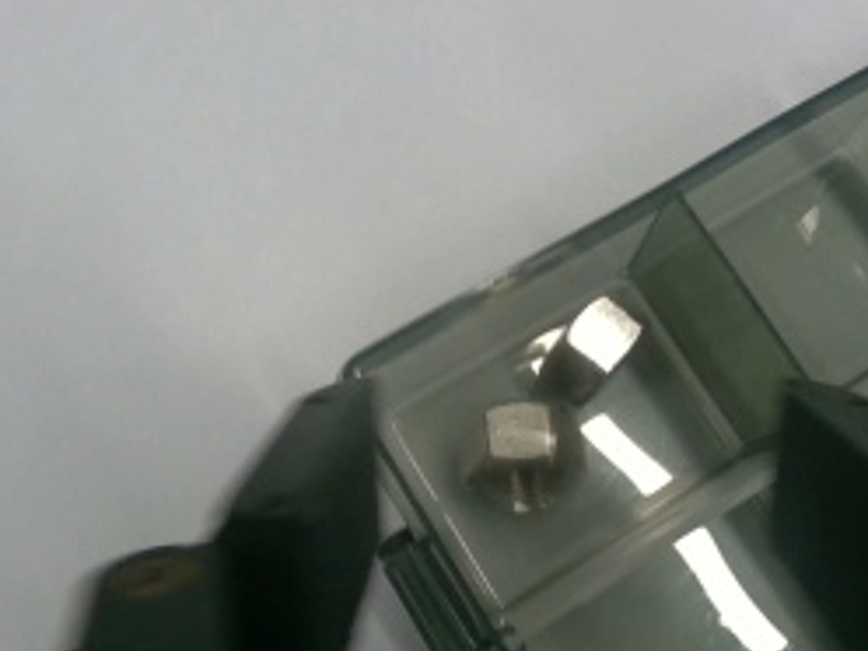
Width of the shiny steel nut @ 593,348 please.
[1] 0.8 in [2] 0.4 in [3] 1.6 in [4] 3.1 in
2

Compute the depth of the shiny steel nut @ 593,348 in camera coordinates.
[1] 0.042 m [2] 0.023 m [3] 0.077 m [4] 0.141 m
4

